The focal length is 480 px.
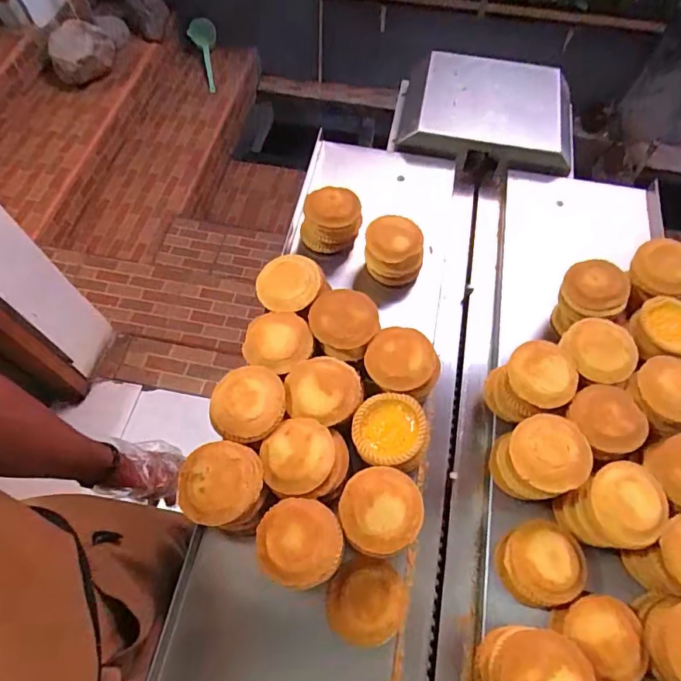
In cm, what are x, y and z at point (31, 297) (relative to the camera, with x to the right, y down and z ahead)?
(-72.8, -9.9, 117.4)

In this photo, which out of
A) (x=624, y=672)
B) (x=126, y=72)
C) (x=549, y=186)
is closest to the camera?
(x=624, y=672)

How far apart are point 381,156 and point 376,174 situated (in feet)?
0.087

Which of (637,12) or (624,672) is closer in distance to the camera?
(624,672)

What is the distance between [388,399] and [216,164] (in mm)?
2290

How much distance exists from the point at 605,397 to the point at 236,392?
0.365m

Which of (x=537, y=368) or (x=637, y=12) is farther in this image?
(x=637, y=12)

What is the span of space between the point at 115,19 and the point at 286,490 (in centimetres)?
248.0

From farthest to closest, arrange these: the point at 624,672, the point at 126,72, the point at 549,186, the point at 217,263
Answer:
the point at 126,72 > the point at 217,263 > the point at 549,186 > the point at 624,672

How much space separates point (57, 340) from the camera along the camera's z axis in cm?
128.4

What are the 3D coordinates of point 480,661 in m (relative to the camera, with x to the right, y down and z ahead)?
(0.122, 0.281, 0.404)

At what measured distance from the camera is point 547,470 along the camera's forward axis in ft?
1.395

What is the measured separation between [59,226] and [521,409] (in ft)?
6.865

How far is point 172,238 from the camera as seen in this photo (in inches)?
81.55

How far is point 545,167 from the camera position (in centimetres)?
72.6

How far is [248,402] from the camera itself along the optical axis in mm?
458

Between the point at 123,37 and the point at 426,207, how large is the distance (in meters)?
2.028

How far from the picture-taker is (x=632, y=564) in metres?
0.451

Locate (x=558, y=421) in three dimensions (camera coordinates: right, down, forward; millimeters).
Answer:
(207, 78, 446)

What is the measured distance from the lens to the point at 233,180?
2.381 m

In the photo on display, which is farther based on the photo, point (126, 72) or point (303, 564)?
point (126, 72)

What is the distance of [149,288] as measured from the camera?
5.864ft

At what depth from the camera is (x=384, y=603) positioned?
428 mm
